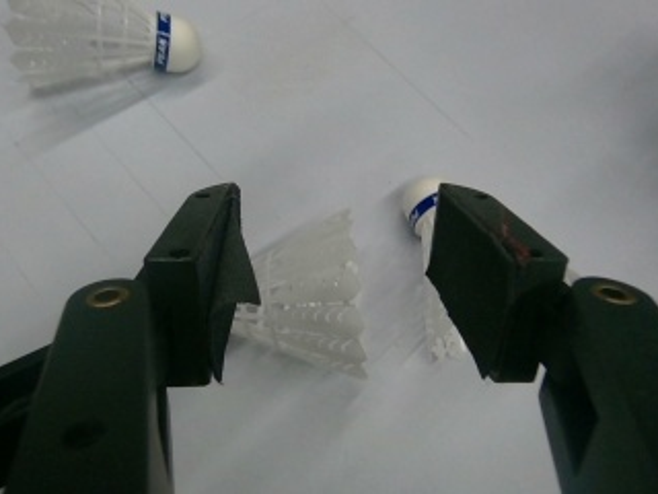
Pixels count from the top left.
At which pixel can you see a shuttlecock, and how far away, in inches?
(311, 299), 6 inches
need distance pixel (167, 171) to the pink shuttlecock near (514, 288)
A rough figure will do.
pink shuttlecock not visible
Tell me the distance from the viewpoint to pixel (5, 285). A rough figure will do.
7 inches
